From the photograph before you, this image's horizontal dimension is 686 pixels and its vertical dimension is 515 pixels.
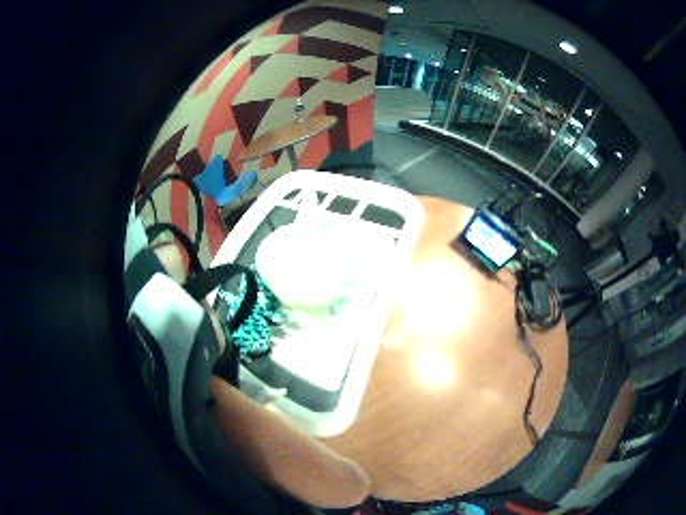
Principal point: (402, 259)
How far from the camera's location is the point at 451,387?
0.248 metres

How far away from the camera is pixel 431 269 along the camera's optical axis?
1.162ft

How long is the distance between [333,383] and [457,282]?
29.0cm

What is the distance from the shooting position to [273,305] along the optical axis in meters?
0.232

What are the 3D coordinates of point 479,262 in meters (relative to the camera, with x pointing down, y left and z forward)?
(0.007, -0.172, 0.372)

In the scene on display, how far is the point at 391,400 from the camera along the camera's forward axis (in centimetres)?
23.0

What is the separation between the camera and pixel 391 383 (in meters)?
0.245

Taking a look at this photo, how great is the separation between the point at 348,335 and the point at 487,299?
0.277m

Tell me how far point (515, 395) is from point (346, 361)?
0.340 m

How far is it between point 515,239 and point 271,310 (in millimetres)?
445

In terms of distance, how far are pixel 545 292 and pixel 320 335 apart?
47.4cm

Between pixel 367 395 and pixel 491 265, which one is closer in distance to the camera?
pixel 367 395

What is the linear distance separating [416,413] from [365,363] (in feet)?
0.590

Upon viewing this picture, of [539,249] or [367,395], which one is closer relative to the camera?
[367,395]

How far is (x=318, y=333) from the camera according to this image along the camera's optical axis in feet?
0.773

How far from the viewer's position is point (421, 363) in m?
0.266

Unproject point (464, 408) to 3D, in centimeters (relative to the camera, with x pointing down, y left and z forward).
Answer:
(26.8, -11.1, 22.7)

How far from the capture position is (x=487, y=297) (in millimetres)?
336

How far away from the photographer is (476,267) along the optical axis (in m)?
0.367

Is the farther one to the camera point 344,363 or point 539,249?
point 539,249

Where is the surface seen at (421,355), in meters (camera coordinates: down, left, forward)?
(0.164, -0.032, 0.273)
